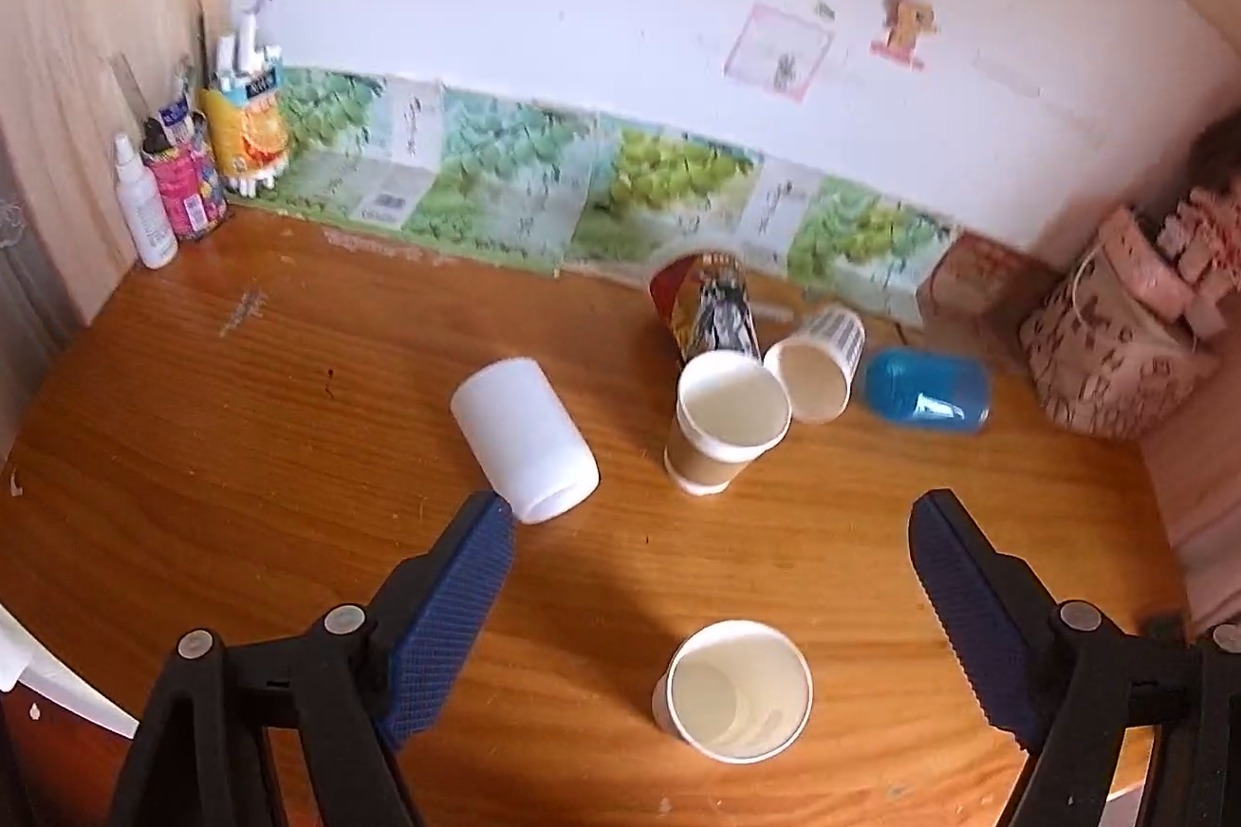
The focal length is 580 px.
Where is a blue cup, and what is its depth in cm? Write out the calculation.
Pixel: (928, 389)
Opposite edges: (919, 428), (932, 352)
Span in the image = √((932 - 919)² + (428 - 352)²) = 77 px
True span ≈ 6.6 cm
Distance from the camera = focal length · true span / span in the image = 580 · 6.6 / 77 = 49.7 cm
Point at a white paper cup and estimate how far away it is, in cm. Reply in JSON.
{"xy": [735, 690], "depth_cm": 30.8}
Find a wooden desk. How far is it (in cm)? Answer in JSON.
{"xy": [231, 430], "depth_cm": 30.5}
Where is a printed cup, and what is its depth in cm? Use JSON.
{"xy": [710, 308], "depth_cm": 42.0}
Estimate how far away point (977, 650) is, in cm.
7.7
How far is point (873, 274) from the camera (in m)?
0.61
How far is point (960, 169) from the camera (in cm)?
50.5
